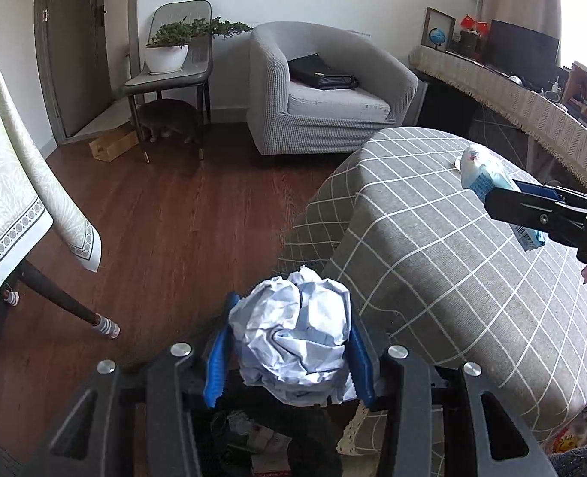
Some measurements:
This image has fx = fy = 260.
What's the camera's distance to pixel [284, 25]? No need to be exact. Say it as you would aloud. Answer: one hundred six centimetres
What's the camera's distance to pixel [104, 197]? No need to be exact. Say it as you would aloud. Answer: ninety-seven centimetres
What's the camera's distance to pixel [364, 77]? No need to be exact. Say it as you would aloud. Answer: one hundred twelve centimetres
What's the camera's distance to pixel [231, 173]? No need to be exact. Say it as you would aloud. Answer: one hundred fourteen centimetres
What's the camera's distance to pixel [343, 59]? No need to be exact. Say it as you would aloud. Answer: one hundred sixteen centimetres
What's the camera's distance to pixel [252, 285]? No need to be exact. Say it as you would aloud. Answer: seventy-six centimetres
